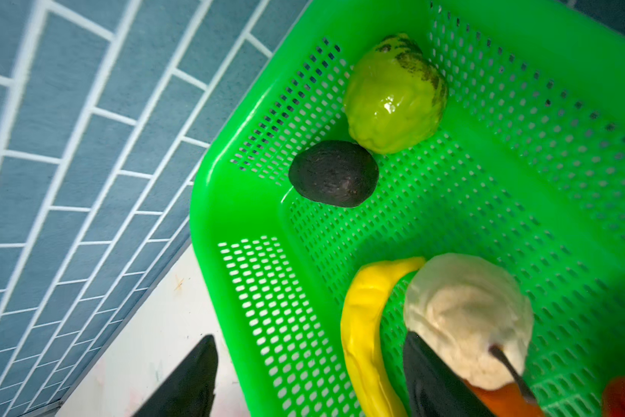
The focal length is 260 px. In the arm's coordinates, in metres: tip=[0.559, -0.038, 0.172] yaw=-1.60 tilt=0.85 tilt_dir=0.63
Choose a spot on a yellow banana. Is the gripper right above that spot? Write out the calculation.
Yellow banana: pixel (376, 278)
Where the gripper would land: (406, 287)
Offset right in the picture ≈ -0.015 m
Offset up in the picture ≈ 0.009 m
Picture right, in the arm's axes = (cos(yaw), sin(yaw)) = (cos(-1.60), sin(-1.60)) = (-0.029, -1.000)
Picture up, in the arm's axes = (-sin(yaw), cos(yaw)) = (1.000, -0.029)
Move = offset right × picture right + offset up × picture up = -0.015 × (-0.029, -1.000) + 0.009 × (1.000, -0.029) = (0.009, 0.015) m
Goal = tip + move = (0.559, -0.038) + (0.009, 0.015) = (0.568, -0.023) m
Distance to move = √(0.009² + 0.015²) = 0.017 m
Lined up (within 0.02 m)? 0.017 < 0.02, so yes
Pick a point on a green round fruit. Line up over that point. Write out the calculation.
Green round fruit: pixel (396, 93)
Where the gripper would land: (406, 287)
Offset right in the picture ≈ 0.020 m (measured in the arm's xy plane; from this camera angle, the point appears left of the landing spot)
Offset up in the picture ≈ 0.127 m
Picture right, in the arm's axes = (cos(yaw), sin(yaw)) = (cos(-1.60), sin(-1.60)) = (-0.029, -1.000)
Picture up, in the arm's axes = (-sin(yaw), cos(yaw)) = (1.000, -0.029)
Move = offset right × picture right + offset up × picture up = 0.020 × (-0.029, -1.000) + 0.127 × (1.000, -0.029) = (0.126, -0.024) m
Goal = tip + move = (0.559, -0.038) + (0.126, -0.024) = (0.685, -0.062) m
Distance to move = √(0.126² + (-0.024)²) = 0.128 m
Already lined up (within 0.02 m)? 0.128 ≥ 0.02, so no
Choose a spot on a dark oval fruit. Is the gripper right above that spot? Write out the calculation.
Dark oval fruit: pixel (333, 171)
Where the gripper would land: (406, 287)
Offset right in the picture ≈ -0.036 m
Offset up in the picture ≈ 0.089 m
Picture right, in the arm's axes = (cos(yaw), sin(yaw)) = (cos(-1.60), sin(-1.60)) = (-0.029, -1.000)
Picture up, in the arm's axes = (-sin(yaw), cos(yaw)) = (1.000, -0.029)
Move = offset right × picture right + offset up × picture up = -0.036 × (-0.029, -1.000) + 0.089 × (1.000, -0.029) = (0.090, 0.033) m
Goal = tip + move = (0.559, -0.038) + (0.090, 0.033) = (0.649, -0.005) m
Distance to move = √(0.090² + 0.033²) = 0.096 m
Lined up (within 0.02 m)? 0.096 ≥ 0.02, so no
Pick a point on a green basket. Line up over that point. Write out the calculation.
Green basket: pixel (530, 187)
Where the gripper would land: (406, 287)
Offset right in the picture ≈ 0.090 m
Offset up in the picture ≈ 0.072 m
Picture right, in the arm's axes = (cos(yaw), sin(yaw)) = (cos(-1.60), sin(-1.60)) = (-0.029, -1.000)
Picture up, in the arm's axes = (-sin(yaw), cos(yaw)) = (1.000, -0.029)
Move = offset right × picture right + offset up × picture up = 0.090 × (-0.029, -1.000) + 0.072 × (1.000, -0.029) = (0.069, -0.092) m
Goal = tip + move = (0.559, -0.038) + (0.069, -0.092) = (0.628, -0.130) m
Distance to move = √(0.069² + (-0.092)²) = 0.115 m
Already lined up (within 0.02 m)? 0.115 ≥ 0.02, so no
